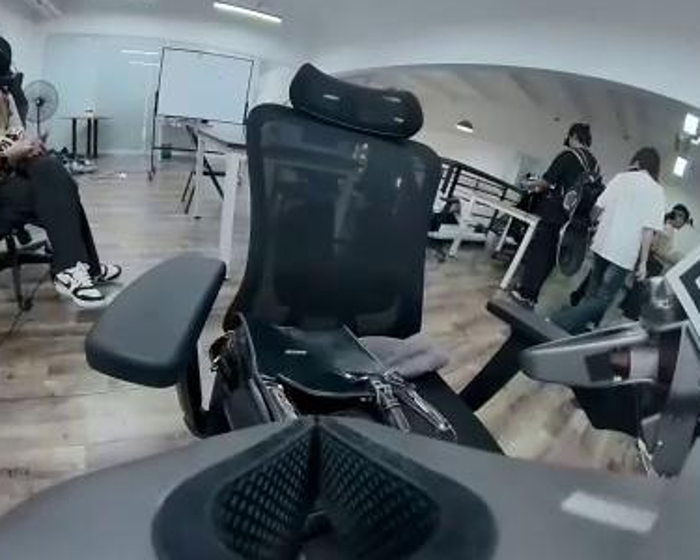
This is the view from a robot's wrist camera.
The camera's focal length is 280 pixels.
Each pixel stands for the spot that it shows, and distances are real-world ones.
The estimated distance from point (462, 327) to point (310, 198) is 1.51 meters.
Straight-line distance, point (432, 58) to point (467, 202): 1.83 meters.
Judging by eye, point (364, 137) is 0.68 meters from the camera.
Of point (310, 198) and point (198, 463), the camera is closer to point (198, 463).
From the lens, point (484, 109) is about 3.95 meters away.
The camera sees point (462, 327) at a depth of 1.79 meters.
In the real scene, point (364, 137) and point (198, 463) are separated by 0.74 meters, point to point.
